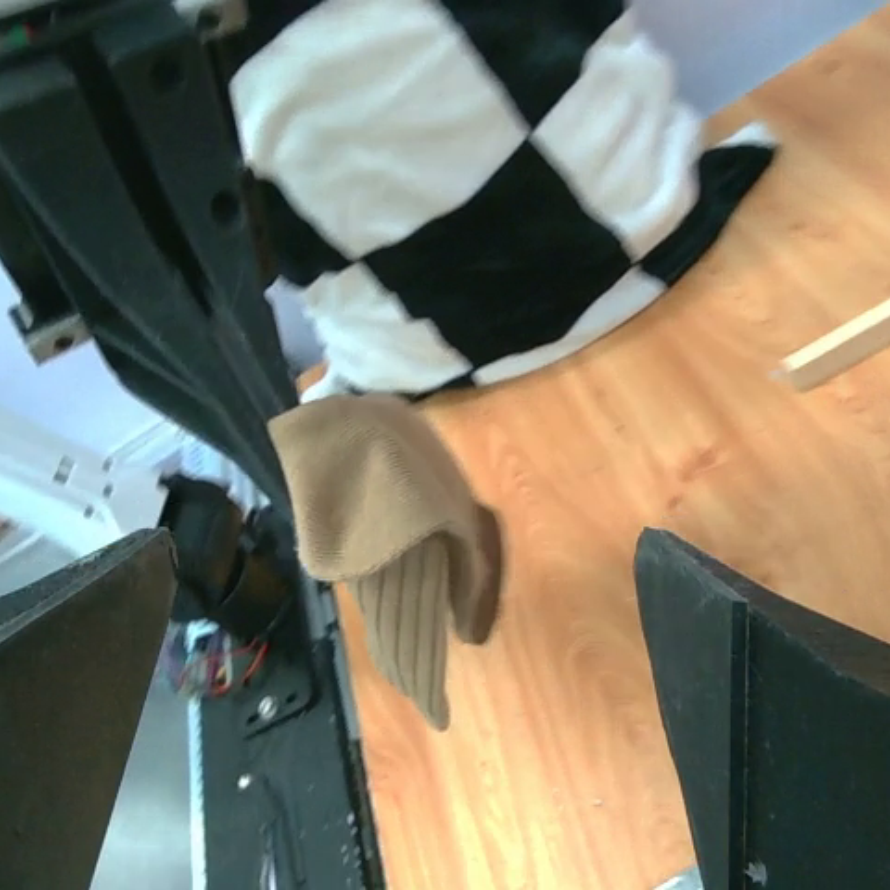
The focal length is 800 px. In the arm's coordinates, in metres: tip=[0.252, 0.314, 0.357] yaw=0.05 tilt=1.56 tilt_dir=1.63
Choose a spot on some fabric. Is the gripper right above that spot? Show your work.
Fabric: at (497, 193)
Going straight down, the gripper lands at: (731, 882)
Error right in the image ≈ -0.035 m
Error up in the image ≈ 0.384 m
Image right, in the arm's axes = (cos(yaw), sin(yaw)) = (cos(0.05), sin(0.05)) = (0.999, 0.050)
Image up, in the arm's axes = (-sin(yaw), cos(yaw)) = (-0.050, 0.999)
Move = error right × image right + error up × image up = -0.035 × (0.999, 0.050) + 0.384 × (-0.050, 0.999) = (-0.054, 0.382) m
New position = tip + move = (0.252, 0.314) + (-0.054, 0.382) = (0.198, 0.696) m
Distance to move = √((-0.054)² + 0.382²) = 0.386 m
Lined up (within 0.02 m)? 0.386 ≥ 0.02, so no
